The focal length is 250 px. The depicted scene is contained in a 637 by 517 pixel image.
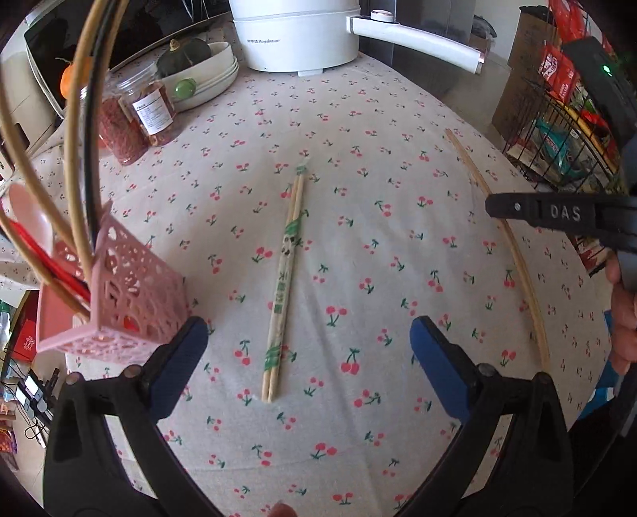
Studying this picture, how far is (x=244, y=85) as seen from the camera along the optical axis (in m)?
0.33

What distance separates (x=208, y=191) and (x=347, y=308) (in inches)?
6.93

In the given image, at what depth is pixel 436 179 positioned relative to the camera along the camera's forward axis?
0.21 m

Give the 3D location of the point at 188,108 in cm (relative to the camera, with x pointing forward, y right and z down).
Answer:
(31.2, -19.1, -22.7)

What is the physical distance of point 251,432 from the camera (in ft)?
0.42

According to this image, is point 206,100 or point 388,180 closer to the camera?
point 388,180

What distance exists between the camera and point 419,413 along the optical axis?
0.409 ft

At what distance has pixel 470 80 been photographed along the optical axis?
957 millimetres

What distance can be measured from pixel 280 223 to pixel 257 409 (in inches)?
5.75

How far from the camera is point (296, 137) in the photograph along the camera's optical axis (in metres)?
0.26

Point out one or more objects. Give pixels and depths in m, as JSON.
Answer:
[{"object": "pink perforated holder", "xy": [120, 294], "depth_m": 0.097}]

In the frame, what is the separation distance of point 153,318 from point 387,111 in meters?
0.33

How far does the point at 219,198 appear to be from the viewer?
0.22 meters

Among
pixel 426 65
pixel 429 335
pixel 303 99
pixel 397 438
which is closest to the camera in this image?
pixel 429 335

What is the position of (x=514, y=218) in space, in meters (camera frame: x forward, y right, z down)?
(0.130, 0.150, -0.023)

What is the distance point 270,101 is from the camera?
0.981 ft

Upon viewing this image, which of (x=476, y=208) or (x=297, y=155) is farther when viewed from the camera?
(x=297, y=155)

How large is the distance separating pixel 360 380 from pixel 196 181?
0.796 feet
